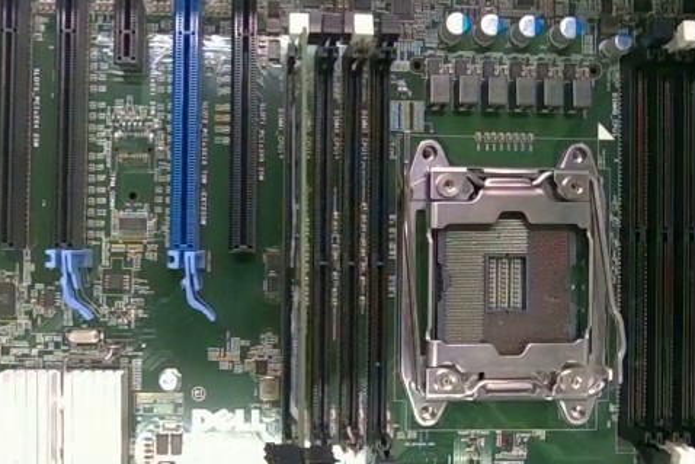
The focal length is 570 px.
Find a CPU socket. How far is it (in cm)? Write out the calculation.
Position in the image: (516, 275)
Opposite edges: (511, 169), (511, 399)
Span in the image = 399 - 169 = 230 px
Real span ≈ 8.3 cm
Distance = focal length × real span / span in the image = 570 × 8.3 / 230 = 20.6 cm
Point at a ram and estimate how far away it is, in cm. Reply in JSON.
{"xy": [303, 230], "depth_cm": 20.3}
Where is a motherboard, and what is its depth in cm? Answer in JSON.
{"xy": [144, 332], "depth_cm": 20.5}
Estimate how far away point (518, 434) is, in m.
0.209
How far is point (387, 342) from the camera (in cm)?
20.6
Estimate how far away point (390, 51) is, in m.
0.196
